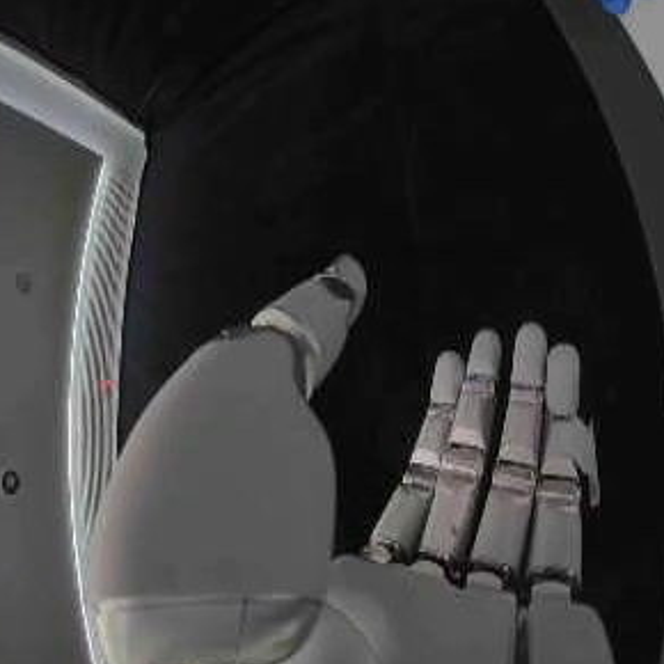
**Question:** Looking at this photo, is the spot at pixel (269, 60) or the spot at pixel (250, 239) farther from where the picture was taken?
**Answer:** spot at pixel (269, 60)

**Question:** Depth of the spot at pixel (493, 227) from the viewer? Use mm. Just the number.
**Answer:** 555

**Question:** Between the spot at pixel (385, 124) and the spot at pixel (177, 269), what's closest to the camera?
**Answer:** spot at pixel (385, 124)

